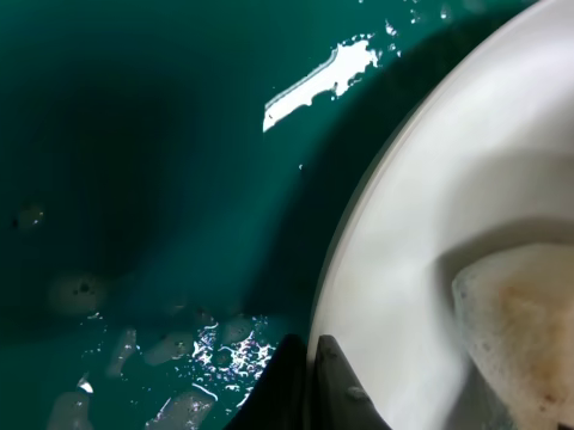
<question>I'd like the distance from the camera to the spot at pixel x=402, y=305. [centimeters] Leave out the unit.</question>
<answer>11</answer>
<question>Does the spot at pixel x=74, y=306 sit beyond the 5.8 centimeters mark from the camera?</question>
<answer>Yes.</answer>
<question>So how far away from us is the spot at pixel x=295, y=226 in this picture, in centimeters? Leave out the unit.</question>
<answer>10</answer>
